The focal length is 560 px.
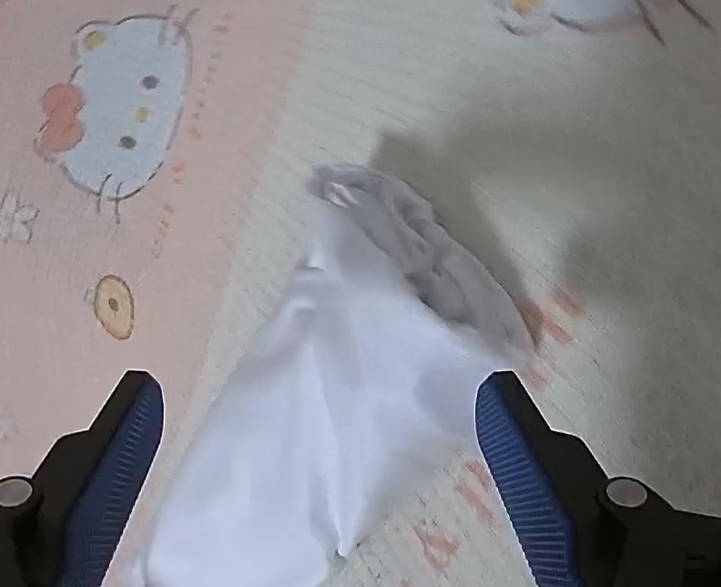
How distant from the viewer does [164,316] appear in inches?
19.00

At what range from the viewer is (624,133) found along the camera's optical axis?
15.3 cm

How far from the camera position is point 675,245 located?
0.139m

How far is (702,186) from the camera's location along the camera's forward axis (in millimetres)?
132

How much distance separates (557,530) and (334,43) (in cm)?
28.3

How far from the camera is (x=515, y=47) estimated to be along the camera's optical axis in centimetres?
18.8

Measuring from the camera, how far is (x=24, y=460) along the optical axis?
623 millimetres

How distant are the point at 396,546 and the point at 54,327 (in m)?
0.494

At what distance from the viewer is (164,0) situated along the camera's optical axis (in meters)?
0.441

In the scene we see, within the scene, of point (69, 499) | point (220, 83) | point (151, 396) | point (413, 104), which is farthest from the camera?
point (220, 83)

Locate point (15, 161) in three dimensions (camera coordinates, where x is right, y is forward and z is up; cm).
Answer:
(-34.6, 47.4, 12.4)

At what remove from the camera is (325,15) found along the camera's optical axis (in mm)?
305

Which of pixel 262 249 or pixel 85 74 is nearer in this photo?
pixel 262 249

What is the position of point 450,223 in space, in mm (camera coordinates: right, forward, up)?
(35, 213, 26)

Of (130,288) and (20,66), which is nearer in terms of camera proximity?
(20,66)

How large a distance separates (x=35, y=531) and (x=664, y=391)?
5.86 inches

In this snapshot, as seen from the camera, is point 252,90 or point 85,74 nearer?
point 252,90

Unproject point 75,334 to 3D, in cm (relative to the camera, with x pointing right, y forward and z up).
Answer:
(-31.6, 56.8, -5.2)

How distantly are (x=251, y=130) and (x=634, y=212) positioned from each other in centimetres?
28.5

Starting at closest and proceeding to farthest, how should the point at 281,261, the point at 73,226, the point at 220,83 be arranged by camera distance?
the point at 281,261, the point at 220,83, the point at 73,226

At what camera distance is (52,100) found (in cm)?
46.2

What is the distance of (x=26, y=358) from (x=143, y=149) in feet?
0.960

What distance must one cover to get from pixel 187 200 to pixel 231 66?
12.0 cm
